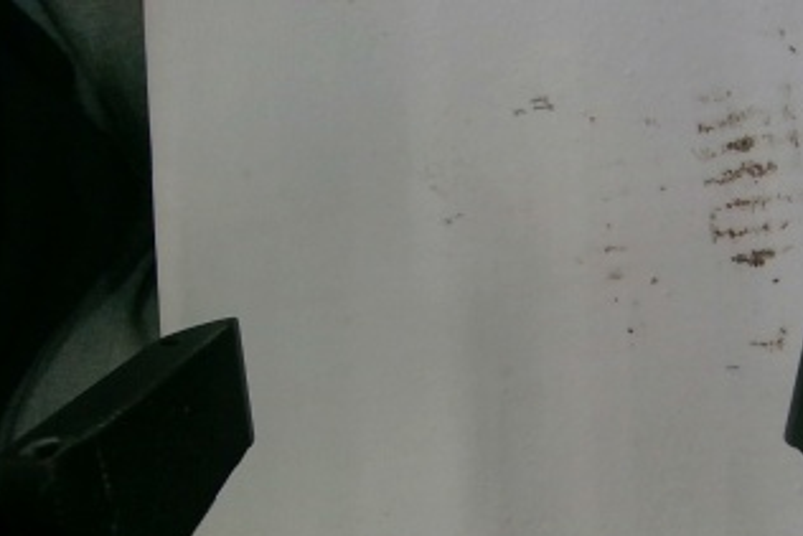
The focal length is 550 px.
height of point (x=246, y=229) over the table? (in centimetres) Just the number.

0.0

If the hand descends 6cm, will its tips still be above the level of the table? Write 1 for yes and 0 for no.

1.

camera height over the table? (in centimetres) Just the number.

21.7

